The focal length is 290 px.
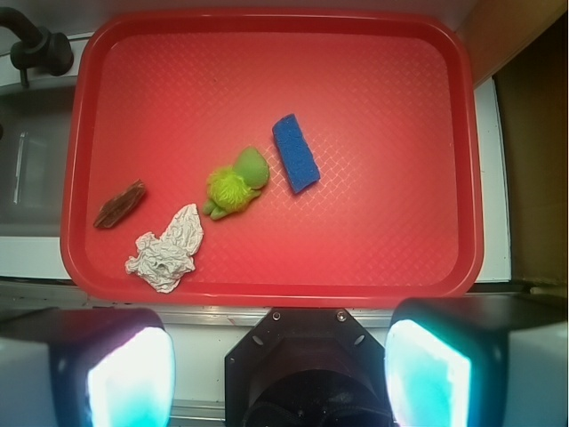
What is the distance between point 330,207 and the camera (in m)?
0.32

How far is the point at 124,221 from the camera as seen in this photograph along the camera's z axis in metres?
0.32

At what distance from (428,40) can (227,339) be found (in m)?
0.42

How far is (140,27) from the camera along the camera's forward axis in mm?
332

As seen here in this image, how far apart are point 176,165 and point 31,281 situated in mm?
227

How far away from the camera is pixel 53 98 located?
1.130 ft

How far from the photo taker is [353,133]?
33.0 cm

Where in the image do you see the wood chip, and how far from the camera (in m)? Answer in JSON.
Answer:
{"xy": [121, 204], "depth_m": 0.313}

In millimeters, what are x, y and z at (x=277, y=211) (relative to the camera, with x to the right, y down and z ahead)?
(8, -7, 323)

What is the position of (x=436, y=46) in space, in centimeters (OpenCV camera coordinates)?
(20.0, -20.6, 33.4)

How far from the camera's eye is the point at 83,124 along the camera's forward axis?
1.055ft

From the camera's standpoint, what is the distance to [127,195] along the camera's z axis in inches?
12.27

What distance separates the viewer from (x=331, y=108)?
0.33 m

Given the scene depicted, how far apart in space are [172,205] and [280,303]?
15.8 cm

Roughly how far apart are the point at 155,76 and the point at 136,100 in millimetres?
36
